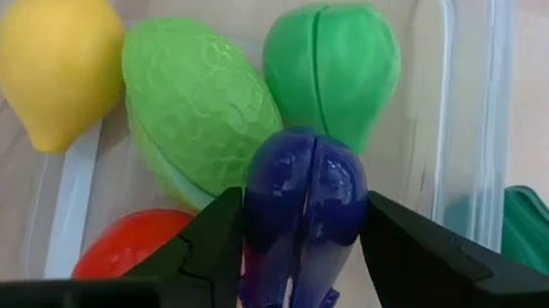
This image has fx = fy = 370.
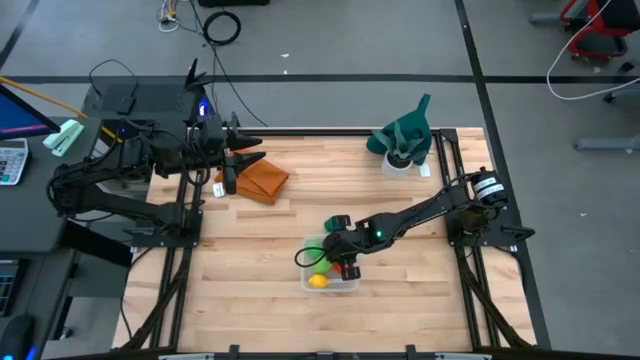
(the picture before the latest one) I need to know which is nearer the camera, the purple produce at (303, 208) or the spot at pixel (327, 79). purple produce at (303, 208)
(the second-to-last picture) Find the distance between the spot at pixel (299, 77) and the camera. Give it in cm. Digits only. 12.0
